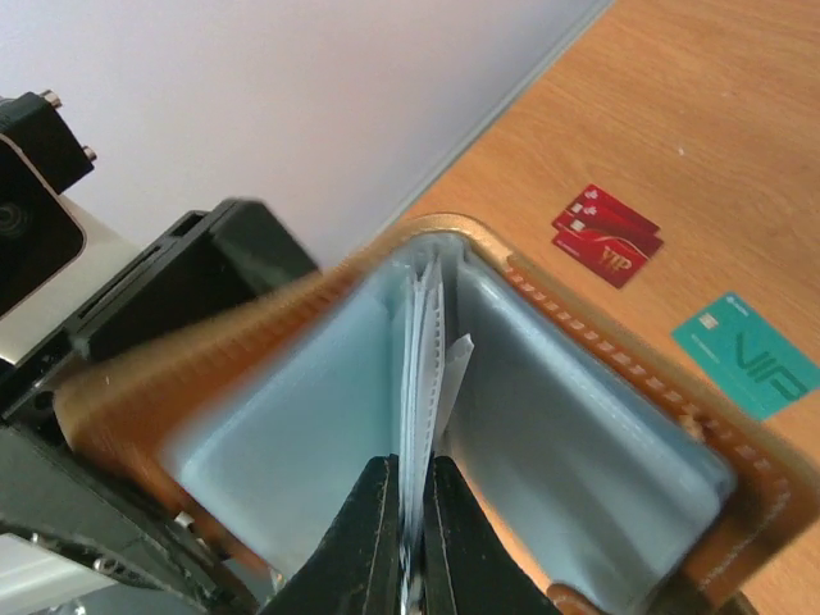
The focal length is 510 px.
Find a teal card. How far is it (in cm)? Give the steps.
Pixel: (761, 372)
Edge pixels: (720, 387), (773, 328)
Size in the image = √((773 - 720)² + (387 - 328)²) = 79 px
Physical size ≈ 5.5 cm
Depth = focal length × physical size / size in the image = 510 × 5.5 / 79 = 35.5 cm
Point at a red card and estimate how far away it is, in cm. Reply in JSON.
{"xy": [593, 195], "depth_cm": 46.9}
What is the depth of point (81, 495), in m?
0.115
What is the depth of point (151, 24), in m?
0.447
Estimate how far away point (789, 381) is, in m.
0.331
